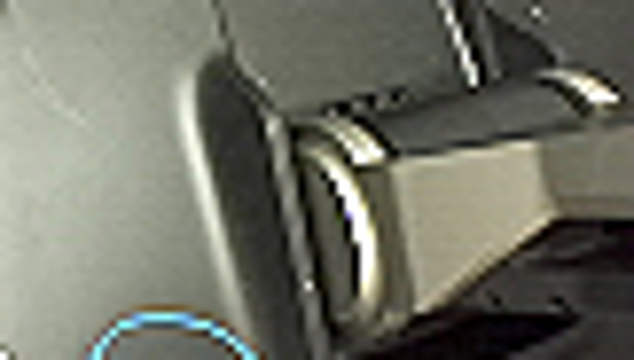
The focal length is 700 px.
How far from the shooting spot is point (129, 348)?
370mm

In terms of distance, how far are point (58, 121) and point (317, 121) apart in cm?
14.2

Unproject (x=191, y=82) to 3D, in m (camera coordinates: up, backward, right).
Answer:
(0.058, -0.412, -0.074)

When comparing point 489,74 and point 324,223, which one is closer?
point 324,223

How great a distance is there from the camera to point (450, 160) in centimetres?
31.0

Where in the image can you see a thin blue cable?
[168, 316]

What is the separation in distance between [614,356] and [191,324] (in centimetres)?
30.8

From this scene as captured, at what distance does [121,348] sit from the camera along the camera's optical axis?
36.8 centimetres

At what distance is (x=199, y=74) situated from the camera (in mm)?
414

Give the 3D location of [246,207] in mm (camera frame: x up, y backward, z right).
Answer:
(-16, -400, -41)

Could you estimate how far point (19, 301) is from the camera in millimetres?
351

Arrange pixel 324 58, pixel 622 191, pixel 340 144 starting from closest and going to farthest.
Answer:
pixel 622 191, pixel 340 144, pixel 324 58

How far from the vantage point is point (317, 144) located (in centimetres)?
38.1

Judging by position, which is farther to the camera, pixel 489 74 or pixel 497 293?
pixel 489 74

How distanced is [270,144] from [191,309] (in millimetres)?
103

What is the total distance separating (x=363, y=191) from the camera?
356 mm

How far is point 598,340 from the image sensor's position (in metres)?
0.521

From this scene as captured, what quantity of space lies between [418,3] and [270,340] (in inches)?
10.54
